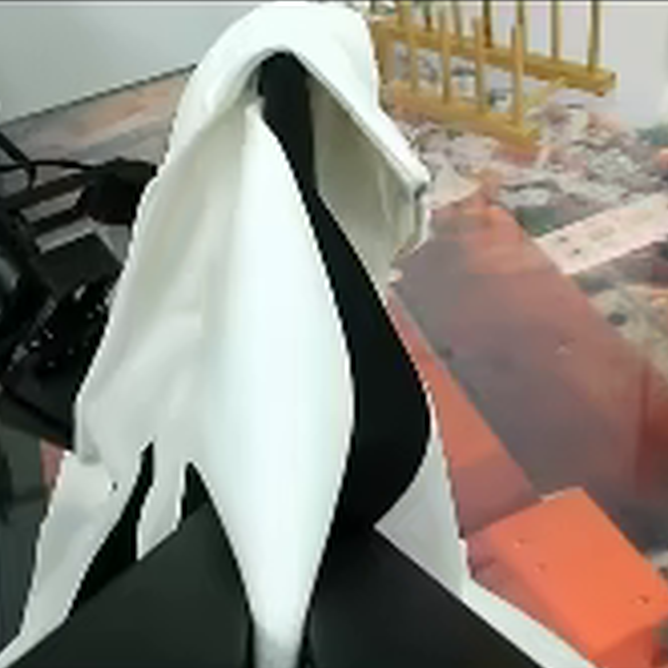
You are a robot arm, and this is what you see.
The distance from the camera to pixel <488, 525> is 0.500 m.
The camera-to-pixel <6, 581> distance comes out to 0.528 m.
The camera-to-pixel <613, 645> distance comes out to 0.434 m.
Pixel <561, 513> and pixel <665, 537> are 0.052 m apart.
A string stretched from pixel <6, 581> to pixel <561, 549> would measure 0.317 m.
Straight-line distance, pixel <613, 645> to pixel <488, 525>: 0.091 m.
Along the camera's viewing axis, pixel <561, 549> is 0.482 m out.
